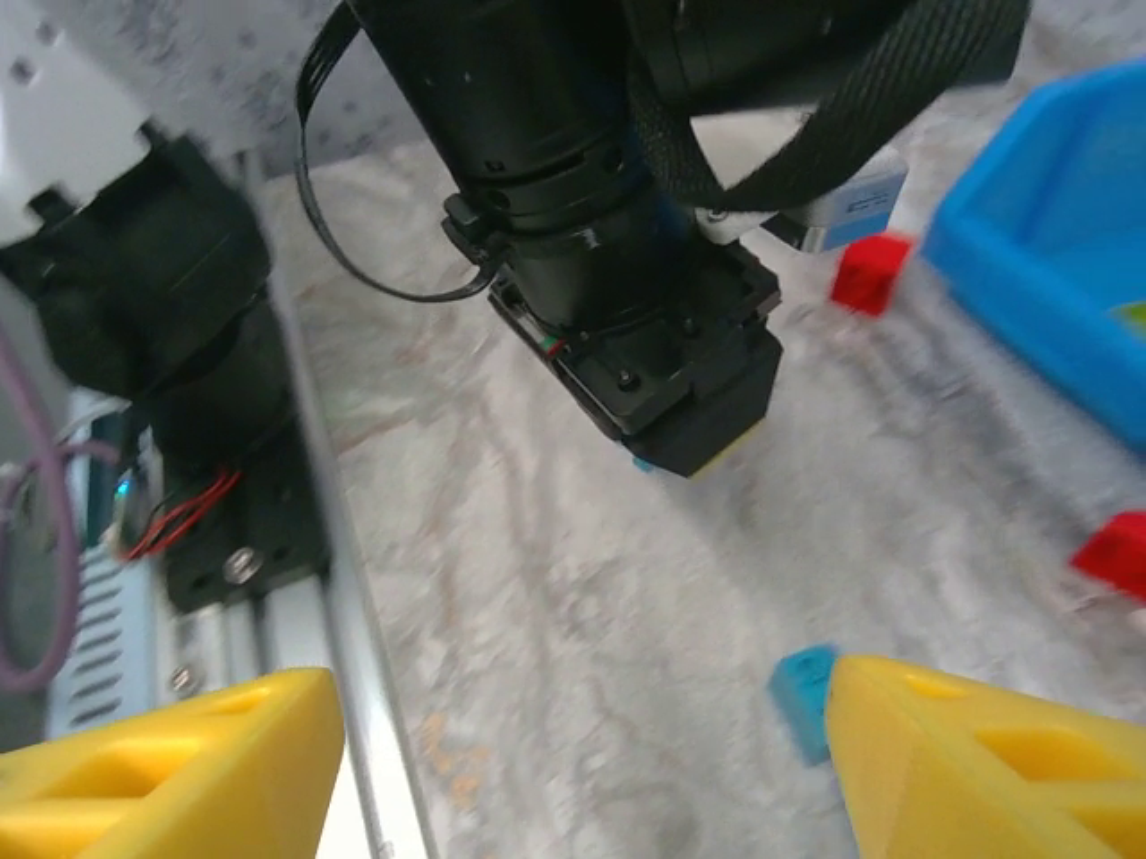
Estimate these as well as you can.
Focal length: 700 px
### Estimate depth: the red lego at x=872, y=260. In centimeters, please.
~38.0 centimeters

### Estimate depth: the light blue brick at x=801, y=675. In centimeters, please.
~24.3 centimeters

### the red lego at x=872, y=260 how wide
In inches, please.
~1.2 inches

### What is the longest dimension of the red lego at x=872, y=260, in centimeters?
~4.4 centimeters

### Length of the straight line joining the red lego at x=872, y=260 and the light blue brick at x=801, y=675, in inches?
~9.4 inches

